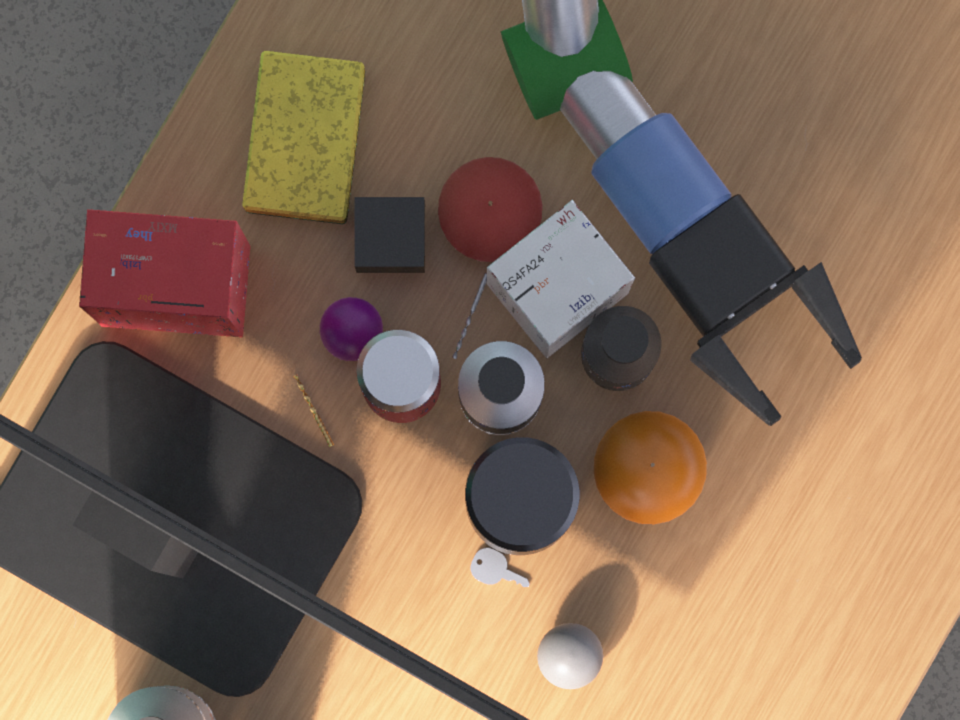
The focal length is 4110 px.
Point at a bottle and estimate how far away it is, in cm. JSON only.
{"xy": [620, 348], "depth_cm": 263.5}
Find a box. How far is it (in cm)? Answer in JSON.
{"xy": [559, 279], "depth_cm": 264.9}
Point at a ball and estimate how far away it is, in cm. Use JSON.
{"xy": [570, 656], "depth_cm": 270.9}
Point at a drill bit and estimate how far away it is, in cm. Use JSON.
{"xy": [471, 312], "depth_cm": 276.7}
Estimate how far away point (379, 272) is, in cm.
276.8
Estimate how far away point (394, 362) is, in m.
2.633
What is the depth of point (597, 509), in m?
2.760
